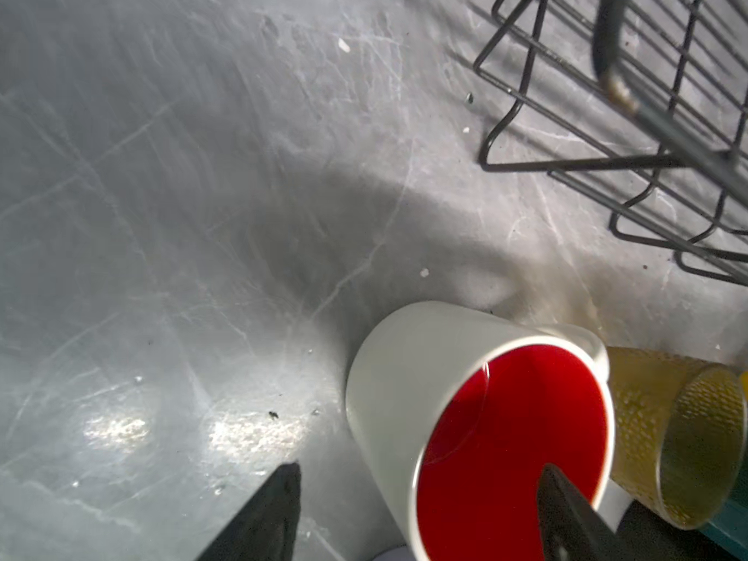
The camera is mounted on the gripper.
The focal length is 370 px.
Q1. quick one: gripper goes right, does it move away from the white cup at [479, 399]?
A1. no

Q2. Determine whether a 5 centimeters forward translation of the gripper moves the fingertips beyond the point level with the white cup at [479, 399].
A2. no

